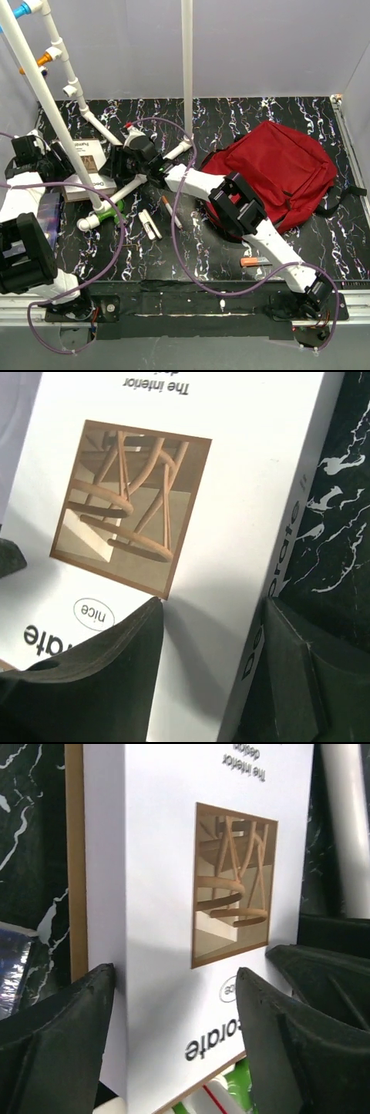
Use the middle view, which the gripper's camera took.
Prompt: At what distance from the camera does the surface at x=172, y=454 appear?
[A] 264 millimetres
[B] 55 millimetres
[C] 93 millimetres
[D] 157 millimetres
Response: [D]

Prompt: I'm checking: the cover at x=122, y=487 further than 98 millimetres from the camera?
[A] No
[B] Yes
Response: [B]

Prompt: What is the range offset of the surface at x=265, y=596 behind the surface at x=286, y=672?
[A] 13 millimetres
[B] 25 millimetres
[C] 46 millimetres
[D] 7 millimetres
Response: [C]

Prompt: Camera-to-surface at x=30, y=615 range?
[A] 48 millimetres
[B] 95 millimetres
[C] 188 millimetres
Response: [C]

